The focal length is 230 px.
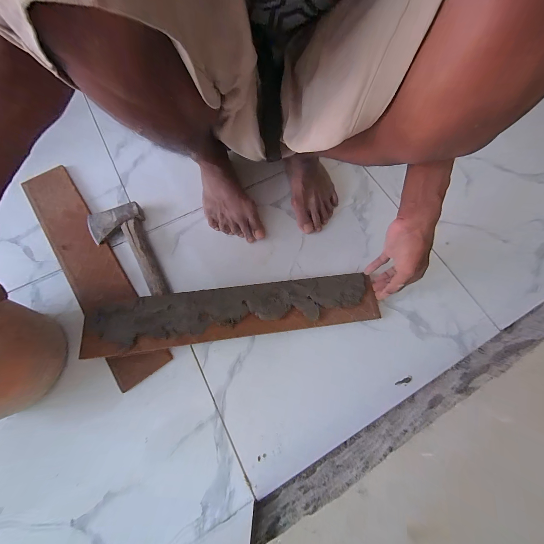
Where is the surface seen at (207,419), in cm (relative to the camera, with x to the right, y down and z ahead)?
(-10.2, 23.5, 36.6)

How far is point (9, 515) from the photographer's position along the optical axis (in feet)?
1.049

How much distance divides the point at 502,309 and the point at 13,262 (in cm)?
92.0

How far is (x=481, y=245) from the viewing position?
46.4 centimetres

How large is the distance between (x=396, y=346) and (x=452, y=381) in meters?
0.091

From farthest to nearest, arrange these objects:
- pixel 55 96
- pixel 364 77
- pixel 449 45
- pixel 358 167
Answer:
pixel 358 167 > pixel 55 96 > pixel 364 77 > pixel 449 45

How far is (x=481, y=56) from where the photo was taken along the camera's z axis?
12.0 cm

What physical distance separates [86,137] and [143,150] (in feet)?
0.497

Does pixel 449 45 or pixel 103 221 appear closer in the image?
pixel 449 45

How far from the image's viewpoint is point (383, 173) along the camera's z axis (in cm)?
52.2

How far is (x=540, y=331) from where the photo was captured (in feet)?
1.131

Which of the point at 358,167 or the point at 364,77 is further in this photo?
the point at 358,167

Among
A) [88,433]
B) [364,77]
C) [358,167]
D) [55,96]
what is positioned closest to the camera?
[364,77]

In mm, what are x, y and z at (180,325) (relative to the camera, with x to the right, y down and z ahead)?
(-148, 87, 372)

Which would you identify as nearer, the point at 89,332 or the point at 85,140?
the point at 89,332

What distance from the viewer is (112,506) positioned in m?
0.328

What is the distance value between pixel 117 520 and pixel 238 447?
0.185 m

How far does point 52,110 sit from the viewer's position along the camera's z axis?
310 mm

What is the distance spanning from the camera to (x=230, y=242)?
0.472 metres

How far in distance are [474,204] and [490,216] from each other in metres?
0.039

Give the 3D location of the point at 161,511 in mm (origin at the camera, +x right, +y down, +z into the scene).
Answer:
(-157, 341, 327)

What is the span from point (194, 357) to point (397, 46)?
43.5 cm

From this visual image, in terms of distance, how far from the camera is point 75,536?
0.318m
